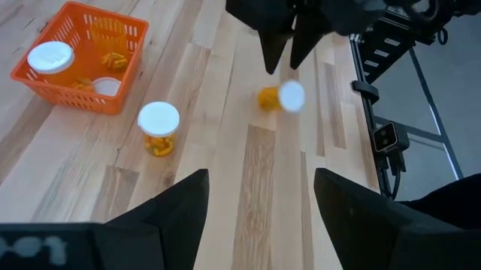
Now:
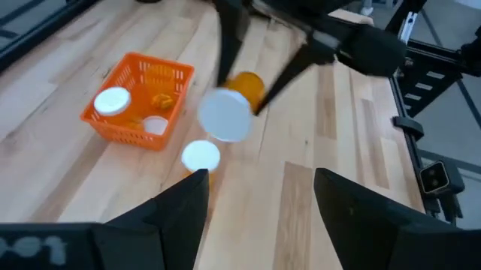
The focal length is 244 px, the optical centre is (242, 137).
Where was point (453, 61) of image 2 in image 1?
[408, 29]
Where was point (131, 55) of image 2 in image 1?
[73, 5]
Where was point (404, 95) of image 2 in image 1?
[364, 61]
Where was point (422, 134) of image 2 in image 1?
[377, 98]
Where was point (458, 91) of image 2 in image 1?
[409, 59]
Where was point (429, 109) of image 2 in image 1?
[384, 76]
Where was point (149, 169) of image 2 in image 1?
[104, 134]
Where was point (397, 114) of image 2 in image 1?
[356, 78]
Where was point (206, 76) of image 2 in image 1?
[164, 35]
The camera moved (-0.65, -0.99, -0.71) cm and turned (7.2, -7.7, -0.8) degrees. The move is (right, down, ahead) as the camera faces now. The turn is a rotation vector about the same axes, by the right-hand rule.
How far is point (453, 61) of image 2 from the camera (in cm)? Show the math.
In image 1: (408, 29)
Lens distortion: small
Without the rotation = (408, 29) rotated by (-7.2, 7.7, 0.8) degrees = (453, 57)
Disparity in y = 57 - 61 = -4 px, too small to triangulate
Depth by eye: about 65.1 cm
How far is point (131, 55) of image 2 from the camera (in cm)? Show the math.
In image 1: (73, 5)
Lens distortion: small
Without the rotation = (73, 5) rotated by (-7.2, 7.7, 0.8) degrees = (126, 49)
Disparity in y = 49 - 55 = -6 px, too small to triangulate
Depth by eye: about 39.3 cm
